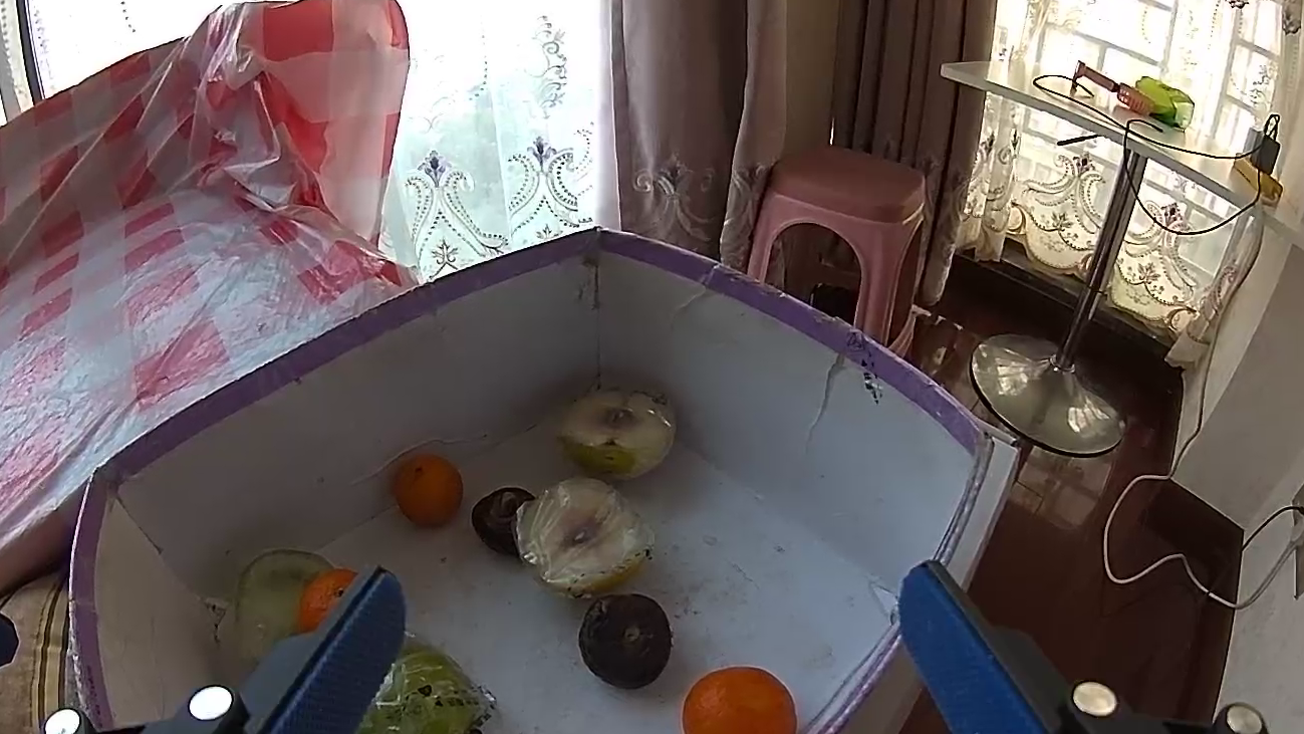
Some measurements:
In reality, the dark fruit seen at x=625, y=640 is 40 mm wide.
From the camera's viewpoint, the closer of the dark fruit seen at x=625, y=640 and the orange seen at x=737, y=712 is the orange.
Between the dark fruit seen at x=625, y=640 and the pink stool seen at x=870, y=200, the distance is 948 mm.
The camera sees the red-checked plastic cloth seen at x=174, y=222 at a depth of 408 mm.
